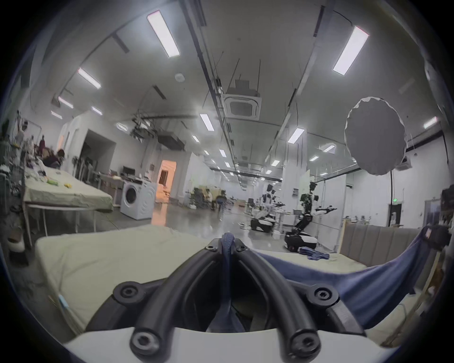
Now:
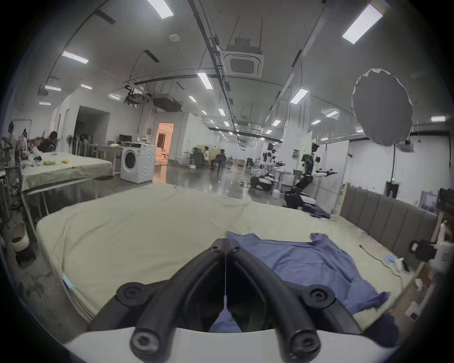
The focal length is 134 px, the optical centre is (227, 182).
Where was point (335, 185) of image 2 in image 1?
[336, 221]
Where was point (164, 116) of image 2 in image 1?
[168, 153]
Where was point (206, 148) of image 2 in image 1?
[207, 189]
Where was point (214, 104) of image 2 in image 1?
[215, 145]
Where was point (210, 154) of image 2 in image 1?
[212, 195]
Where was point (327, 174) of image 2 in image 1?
[326, 211]
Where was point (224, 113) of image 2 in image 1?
[225, 154]
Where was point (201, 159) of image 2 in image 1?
[201, 200]
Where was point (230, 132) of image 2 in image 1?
[231, 173]
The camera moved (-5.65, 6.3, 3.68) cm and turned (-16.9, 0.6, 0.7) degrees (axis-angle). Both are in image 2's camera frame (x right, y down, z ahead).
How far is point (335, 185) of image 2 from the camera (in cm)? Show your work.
Match in image 1: (336, 221)
Lens distortion: too large to triangulate
Depth: about 249.1 cm
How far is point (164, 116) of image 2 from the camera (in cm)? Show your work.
Match in image 1: (168, 153)
Lens distortion: too large to triangulate
Depth: about 678.2 cm
